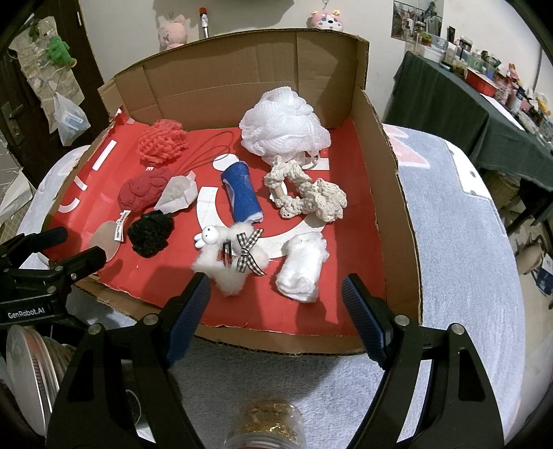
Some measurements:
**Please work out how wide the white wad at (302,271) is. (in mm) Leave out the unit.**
27

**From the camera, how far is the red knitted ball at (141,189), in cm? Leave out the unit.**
19.2

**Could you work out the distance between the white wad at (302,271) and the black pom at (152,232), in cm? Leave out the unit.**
13.2

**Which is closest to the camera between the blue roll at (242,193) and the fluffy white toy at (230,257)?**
fluffy white toy

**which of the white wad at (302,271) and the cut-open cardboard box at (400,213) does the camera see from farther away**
white wad

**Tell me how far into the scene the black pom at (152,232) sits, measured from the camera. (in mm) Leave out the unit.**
167

